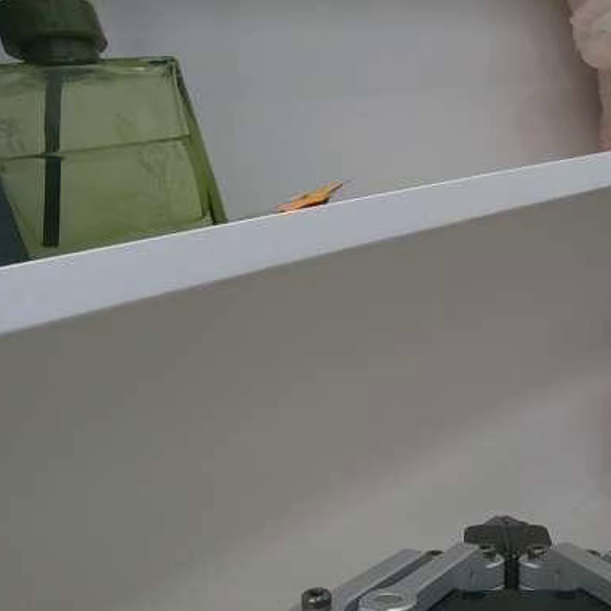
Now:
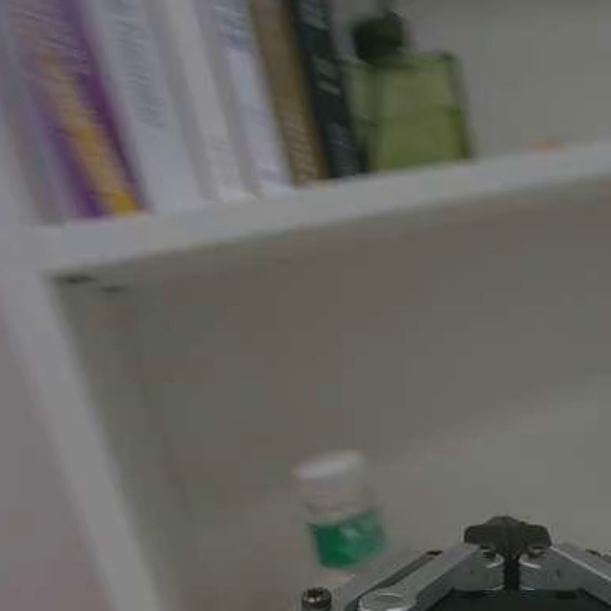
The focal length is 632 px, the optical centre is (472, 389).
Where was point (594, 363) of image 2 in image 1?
[414, 431]
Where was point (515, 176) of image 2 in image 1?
[265, 243]
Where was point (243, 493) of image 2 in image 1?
out of view
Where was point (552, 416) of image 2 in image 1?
[371, 502]
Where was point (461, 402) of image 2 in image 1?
[251, 507]
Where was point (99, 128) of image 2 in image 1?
out of view
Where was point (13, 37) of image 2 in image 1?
out of view
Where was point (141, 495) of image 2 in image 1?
out of view
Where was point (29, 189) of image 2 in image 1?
out of view
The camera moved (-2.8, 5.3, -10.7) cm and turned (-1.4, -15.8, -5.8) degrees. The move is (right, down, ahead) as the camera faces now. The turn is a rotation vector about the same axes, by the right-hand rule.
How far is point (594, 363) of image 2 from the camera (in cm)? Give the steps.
Match in image 1: (414, 431)
Lens distortion: small
Without the rotation = (414, 431) rotated by (1.4, 15.8, 5.8) degrees = (586, 419)
Shift in y = 419 - 363 = 56 px
Pixels from centre = 419 - 389 = 30 px
Depth = (focal length × move down - pixels from centre × move ahead) / shift = (632 × 5.3 - 30 × (-10.7)) / 56 = (3349.6 - (-321)) / 56 = 3670.6 / 56 = 65.5 cm
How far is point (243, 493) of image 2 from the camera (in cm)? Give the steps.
Match in image 1: out of view, so can't triangulate
Depth ≈ 53.0 cm
